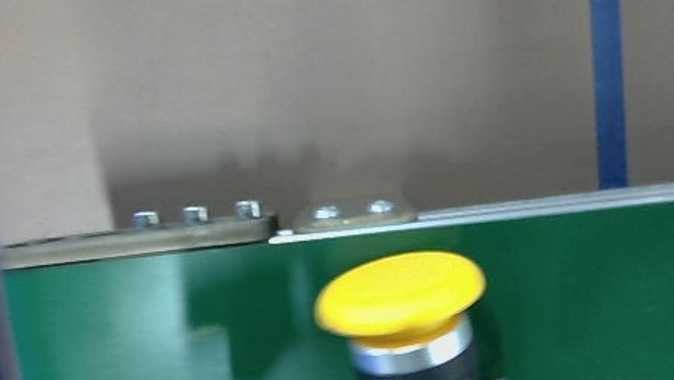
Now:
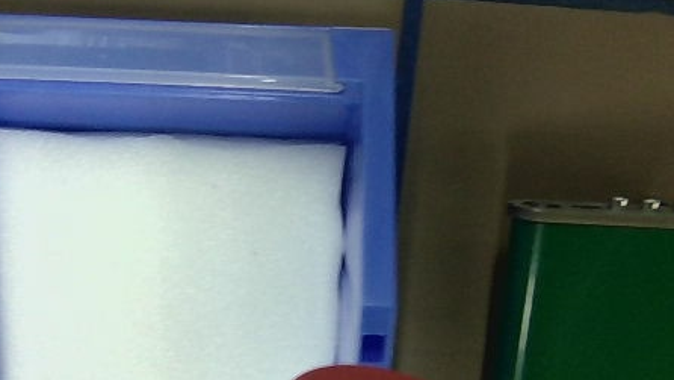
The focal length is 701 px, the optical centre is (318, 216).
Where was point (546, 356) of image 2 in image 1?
out of view
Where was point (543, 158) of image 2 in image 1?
[146, 174]
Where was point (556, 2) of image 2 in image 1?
out of view
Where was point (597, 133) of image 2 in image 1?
[211, 126]
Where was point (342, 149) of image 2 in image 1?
out of view
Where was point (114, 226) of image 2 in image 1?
out of view
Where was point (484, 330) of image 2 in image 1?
out of view
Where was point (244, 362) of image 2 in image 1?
out of view
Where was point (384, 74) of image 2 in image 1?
out of view
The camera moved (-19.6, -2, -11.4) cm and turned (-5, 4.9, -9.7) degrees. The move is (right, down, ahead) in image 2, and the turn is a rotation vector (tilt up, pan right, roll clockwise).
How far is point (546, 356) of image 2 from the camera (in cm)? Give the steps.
Same point in image 1: out of view, so can't triangulate
Depth by eye ≈ 31.3 cm
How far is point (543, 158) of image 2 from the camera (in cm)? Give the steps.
Same point in image 1: (146, 174)
Lens distortion: small
Without the rotation = (146, 174) rotated by (5, -4.9, 9.7) degrees = (94, 76)
Parallax in x = 94 - 543 = -449 px
Pixels from centre = 94 - 318 = -224 px
Depth = (focal length · move right - pixels from centre · move ahead) / parallax = (701 · (-19.6) - (-224) · (-11.4)) / (-449) = (-13739.6 - 2553.6) / (-449) = -16293.2 / (-449) = 36.3 cm
